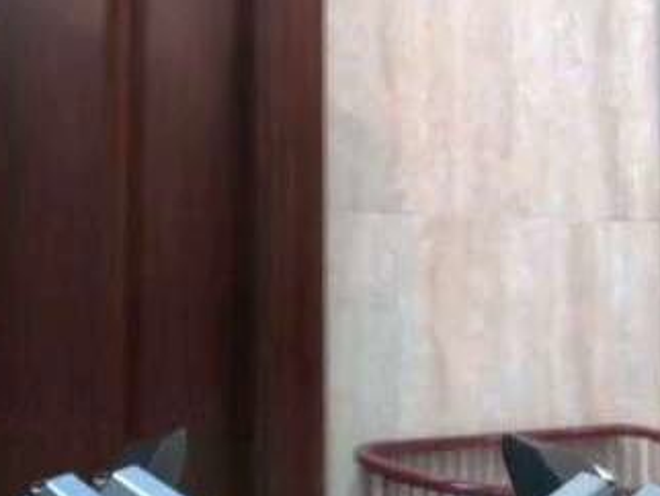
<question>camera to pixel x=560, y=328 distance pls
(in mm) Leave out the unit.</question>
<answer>823</answer>
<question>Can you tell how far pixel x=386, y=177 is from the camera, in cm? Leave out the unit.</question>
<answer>76.3</answer>
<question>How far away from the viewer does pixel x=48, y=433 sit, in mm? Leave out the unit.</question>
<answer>717</answer>
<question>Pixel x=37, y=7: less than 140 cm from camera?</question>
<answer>Yes</answer>
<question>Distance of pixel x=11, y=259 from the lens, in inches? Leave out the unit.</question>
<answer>28.0</answer>
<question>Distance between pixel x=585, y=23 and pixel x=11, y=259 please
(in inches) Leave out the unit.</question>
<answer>28.1</answer>
